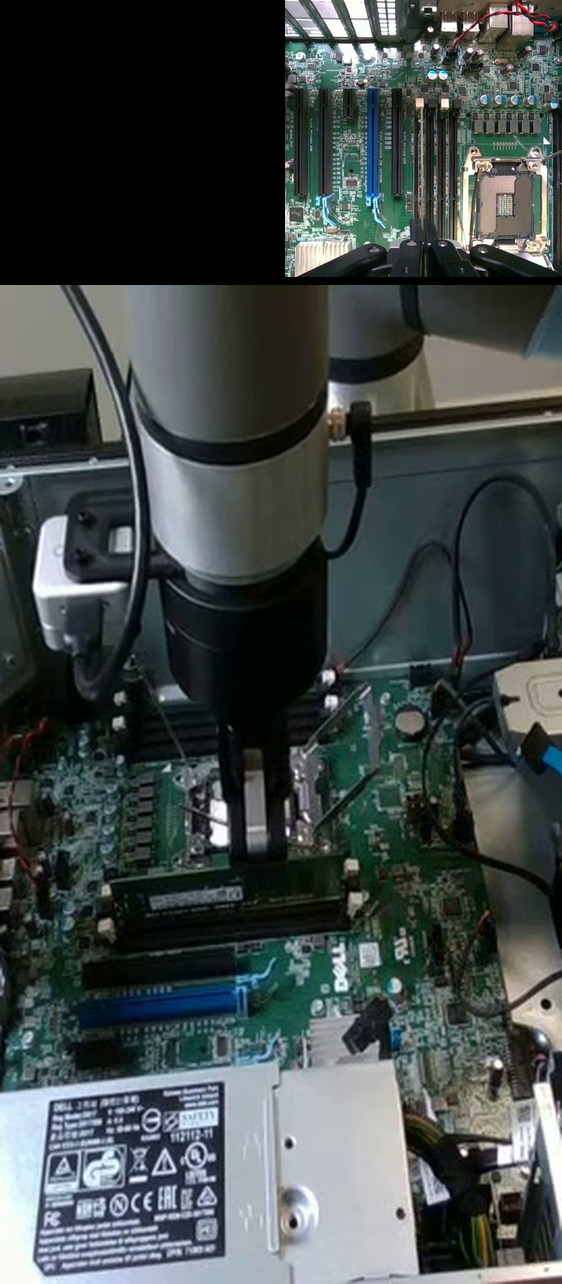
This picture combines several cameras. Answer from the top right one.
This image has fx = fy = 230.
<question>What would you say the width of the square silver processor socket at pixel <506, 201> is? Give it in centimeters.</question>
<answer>Around 4.6cm, I'd say.</answer>
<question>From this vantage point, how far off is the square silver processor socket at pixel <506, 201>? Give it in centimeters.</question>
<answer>Approximately 20.1cm.</answer>
